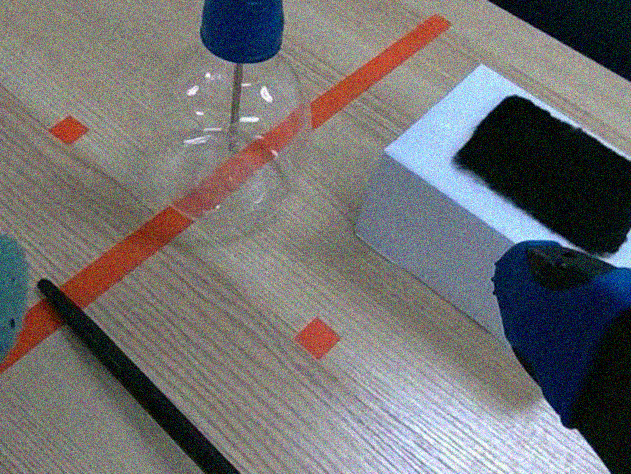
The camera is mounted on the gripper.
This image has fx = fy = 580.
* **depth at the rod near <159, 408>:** 27.8 centimetres
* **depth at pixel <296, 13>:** 49.2 centimetres
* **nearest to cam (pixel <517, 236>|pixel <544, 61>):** pixel <517, 236>
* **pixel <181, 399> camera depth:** 29.6 centimetres
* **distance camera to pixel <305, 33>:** 48.0 centimetres
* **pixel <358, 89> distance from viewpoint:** 45.0 centimetres
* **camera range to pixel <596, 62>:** 52.0 centimetres
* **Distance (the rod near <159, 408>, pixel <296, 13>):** 35.2 centimetres
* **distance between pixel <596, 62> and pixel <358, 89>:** 23.6 centimetres
